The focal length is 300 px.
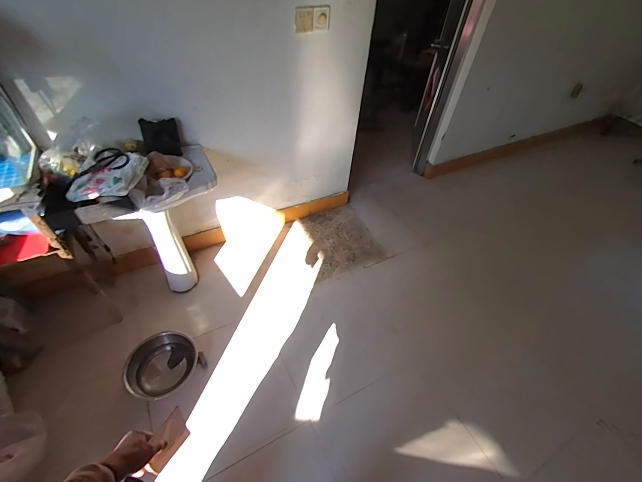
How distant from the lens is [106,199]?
1.17 m

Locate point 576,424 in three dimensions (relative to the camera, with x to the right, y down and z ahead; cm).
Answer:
(115.0, 82.7, 134.4)

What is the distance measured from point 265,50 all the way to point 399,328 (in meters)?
1.58

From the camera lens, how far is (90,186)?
45.34 inches

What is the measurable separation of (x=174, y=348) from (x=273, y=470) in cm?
75.3

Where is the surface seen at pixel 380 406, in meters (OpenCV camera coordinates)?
(0.279, 0.773, 1.399)

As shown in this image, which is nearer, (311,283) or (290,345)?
(290,345)

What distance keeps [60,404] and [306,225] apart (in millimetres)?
1702

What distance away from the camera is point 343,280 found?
1.93m

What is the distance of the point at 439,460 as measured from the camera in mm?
1272

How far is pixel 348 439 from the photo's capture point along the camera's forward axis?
1327 mm

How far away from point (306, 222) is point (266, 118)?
0.86m

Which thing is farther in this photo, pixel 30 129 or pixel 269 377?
pixel 269 377

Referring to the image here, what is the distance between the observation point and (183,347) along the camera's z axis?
1.57 meters

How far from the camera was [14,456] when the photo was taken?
1.09 metres

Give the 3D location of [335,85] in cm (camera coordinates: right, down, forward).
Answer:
(9.0, -92.1, 178.0)

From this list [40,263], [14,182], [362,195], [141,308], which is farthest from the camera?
[362,195]

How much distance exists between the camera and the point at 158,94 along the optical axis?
1.39 m

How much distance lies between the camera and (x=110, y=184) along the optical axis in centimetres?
113.0

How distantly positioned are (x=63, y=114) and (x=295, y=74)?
3.547 ft

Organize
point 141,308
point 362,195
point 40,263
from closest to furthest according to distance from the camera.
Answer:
point 40,263 → point 141,308 → point 362,195

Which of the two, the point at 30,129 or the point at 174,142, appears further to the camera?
the point at 174,142

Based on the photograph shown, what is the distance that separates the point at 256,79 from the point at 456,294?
1553mm
